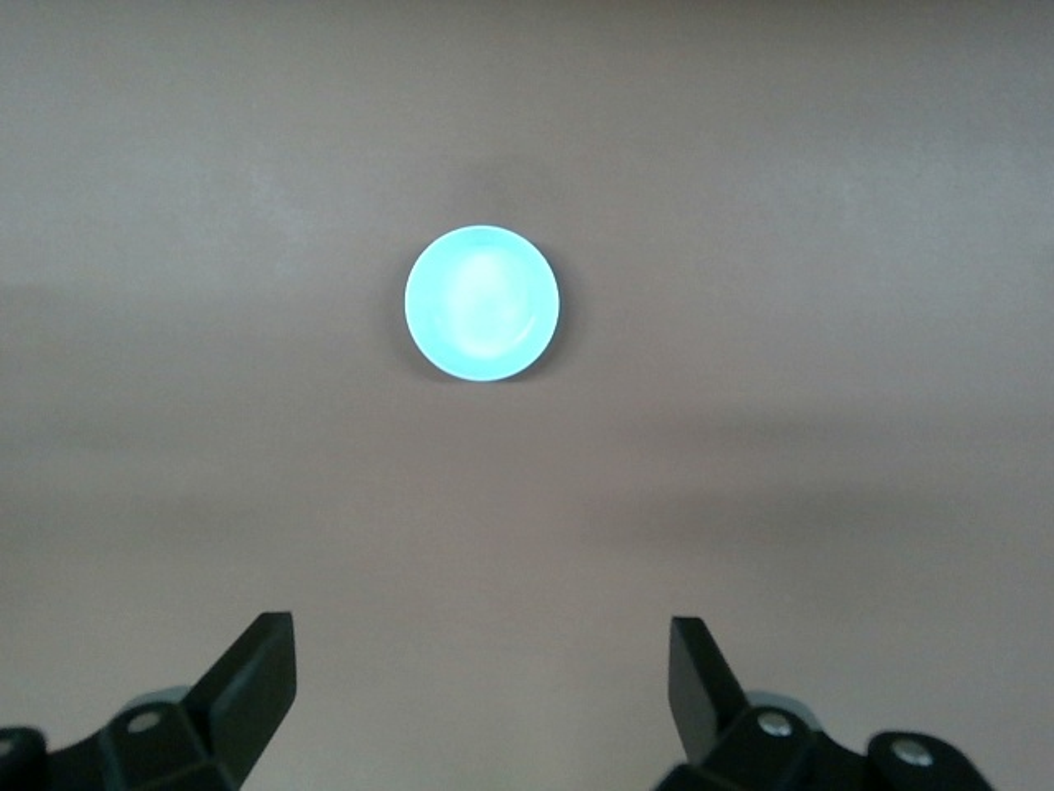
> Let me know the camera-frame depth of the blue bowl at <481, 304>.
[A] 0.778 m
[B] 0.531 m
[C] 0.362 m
B
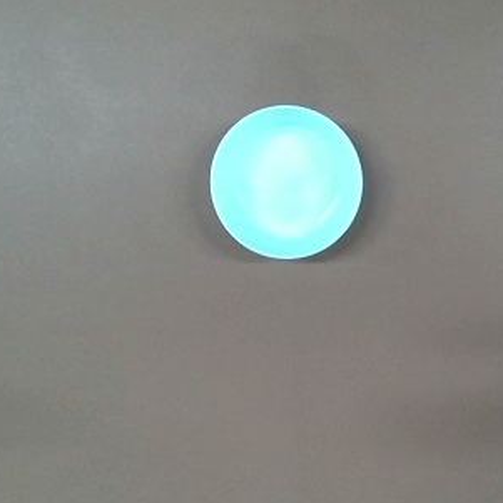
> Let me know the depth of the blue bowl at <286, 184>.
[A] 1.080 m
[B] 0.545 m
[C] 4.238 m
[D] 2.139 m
B
